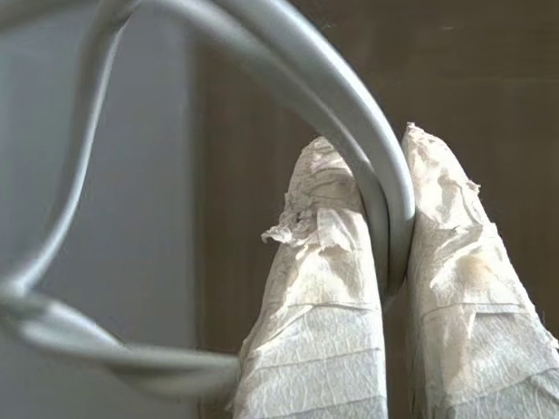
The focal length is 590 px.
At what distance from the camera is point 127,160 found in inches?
45.89

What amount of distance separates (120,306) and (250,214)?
1.086ft

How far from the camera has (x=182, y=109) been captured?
4.248ft

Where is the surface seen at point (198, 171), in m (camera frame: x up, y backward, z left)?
(0.087, -1.324, 0.178)

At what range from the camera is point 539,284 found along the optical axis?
1.19 m

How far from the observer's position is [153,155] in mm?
1225

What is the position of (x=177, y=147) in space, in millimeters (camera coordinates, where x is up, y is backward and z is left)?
(135, -1281, 219)

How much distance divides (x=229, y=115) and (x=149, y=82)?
191mm

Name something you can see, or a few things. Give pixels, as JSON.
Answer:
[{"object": "thick grey-white cord", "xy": [256, 25]}]

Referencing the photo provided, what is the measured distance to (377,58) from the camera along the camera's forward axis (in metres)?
1.24

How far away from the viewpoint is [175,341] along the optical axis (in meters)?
1.28

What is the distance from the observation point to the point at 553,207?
1.18 meters

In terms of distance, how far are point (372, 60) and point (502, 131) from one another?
31.7cm

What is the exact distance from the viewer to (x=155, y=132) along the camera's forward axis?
123.0cm

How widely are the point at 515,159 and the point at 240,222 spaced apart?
0.61 meters
